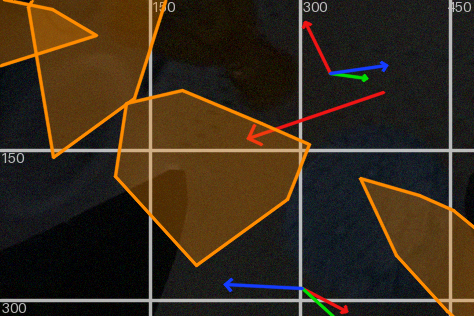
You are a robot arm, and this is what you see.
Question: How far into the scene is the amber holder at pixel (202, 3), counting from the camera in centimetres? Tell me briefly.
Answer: Roughly 17.8 centimetres from the viewpoint.

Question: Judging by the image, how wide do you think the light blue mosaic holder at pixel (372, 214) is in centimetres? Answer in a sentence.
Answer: That'd be about 6.1 centimetres.

